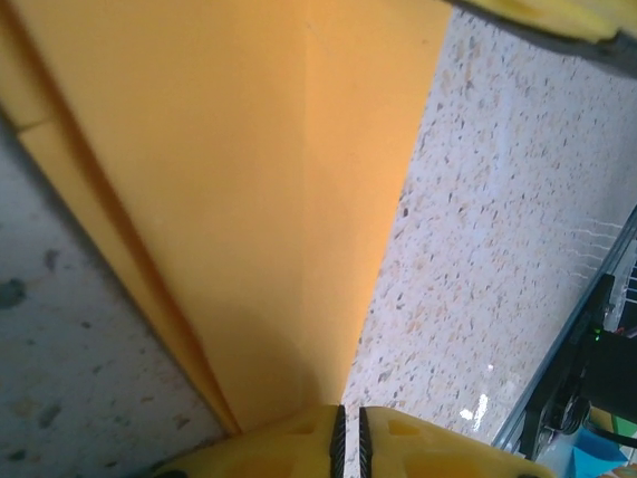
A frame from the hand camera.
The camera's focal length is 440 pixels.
how much do we translate the arm in the plane at right angles to the fingers to target the paper @ (258, 201)
Answer:
Shift it 1.4 cm to the left and 5.2 cm up.
